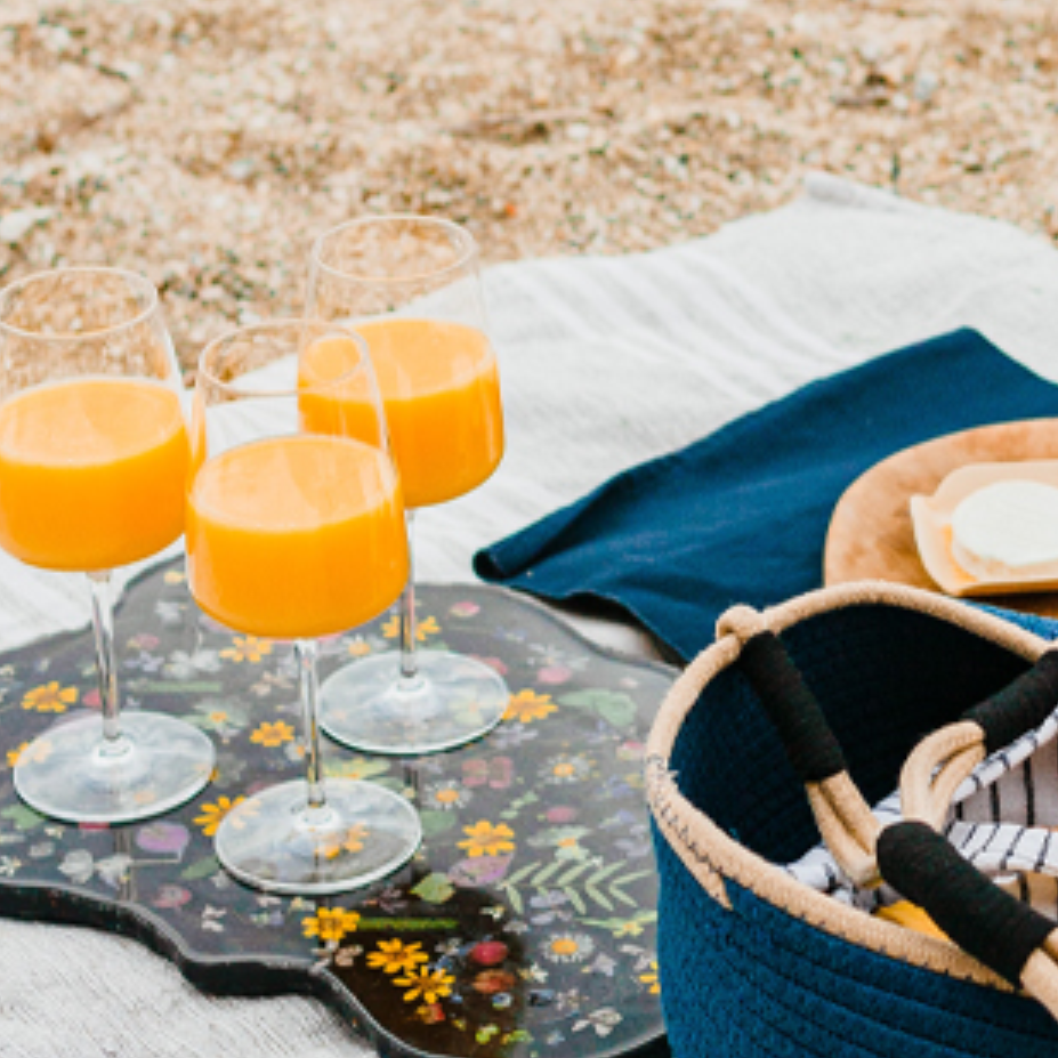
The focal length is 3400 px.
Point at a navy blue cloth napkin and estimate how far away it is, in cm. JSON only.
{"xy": [802, 474], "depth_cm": 164.5}
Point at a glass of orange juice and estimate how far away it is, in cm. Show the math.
Location: (299, 576)
Opposite edges: (285, 323), (320, 891)
Span in the image = √((320 − 285)² + (891 − 323)²) = 569 px
Actual span ≈ 19.6 cm
Distance from the camera = focal length × actual span / span in the image = 3400 × 19.6 / 569 = 117.1 cm
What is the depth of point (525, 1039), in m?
1.186
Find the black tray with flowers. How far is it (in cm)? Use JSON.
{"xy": [388, 950], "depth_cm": 121.9}
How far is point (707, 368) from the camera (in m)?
1.811
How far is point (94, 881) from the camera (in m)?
1.253
